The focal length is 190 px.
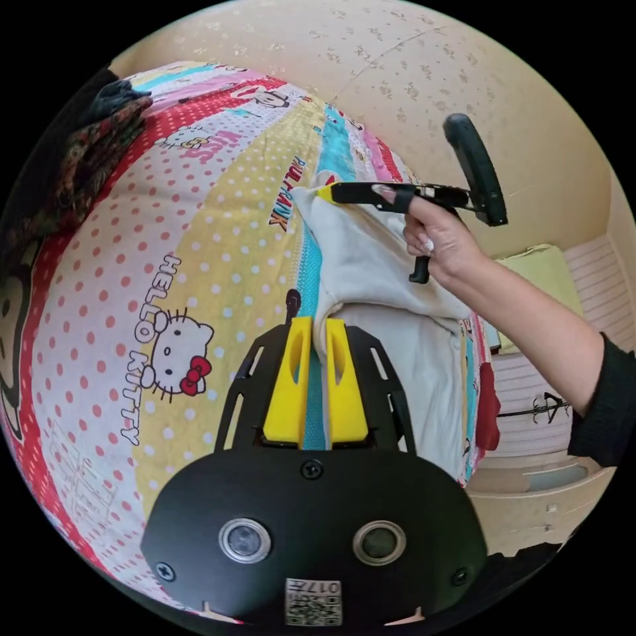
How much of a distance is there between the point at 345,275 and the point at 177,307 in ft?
0.560

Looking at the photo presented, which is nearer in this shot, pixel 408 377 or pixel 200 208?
pixel 200 208

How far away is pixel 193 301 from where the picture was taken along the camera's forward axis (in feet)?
0.410

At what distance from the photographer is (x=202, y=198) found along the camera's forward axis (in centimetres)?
14.0

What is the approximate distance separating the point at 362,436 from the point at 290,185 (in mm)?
283

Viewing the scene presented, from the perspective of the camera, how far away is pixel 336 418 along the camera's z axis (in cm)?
6.8

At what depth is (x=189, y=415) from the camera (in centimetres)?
10.5

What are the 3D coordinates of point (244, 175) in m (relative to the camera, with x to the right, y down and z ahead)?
(-0.091, -0.179, 0.173)

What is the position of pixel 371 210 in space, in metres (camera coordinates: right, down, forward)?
(0.091, -0.200, 0.287)

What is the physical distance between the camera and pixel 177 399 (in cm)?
10.2

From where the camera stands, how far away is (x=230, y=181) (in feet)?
0.527

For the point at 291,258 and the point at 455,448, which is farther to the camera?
the point at 455,448

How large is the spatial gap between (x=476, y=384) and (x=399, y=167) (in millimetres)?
1116

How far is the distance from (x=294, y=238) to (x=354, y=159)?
0.467 meters

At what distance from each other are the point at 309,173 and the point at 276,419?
1.097 ft

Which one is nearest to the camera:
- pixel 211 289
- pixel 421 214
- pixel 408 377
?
pixel 211 289

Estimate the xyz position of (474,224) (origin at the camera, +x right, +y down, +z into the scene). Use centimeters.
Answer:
(136.5, -88.1, 116.4)

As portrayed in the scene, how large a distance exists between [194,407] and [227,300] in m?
0.087

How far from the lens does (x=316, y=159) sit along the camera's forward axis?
0.277 meters

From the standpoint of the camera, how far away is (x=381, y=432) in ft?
0.201

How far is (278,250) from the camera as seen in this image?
18.4cm

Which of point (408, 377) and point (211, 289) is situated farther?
point (408, 377)

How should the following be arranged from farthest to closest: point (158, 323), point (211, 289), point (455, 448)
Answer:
point (455, 448) > point (211, 289) > point (158, 323)
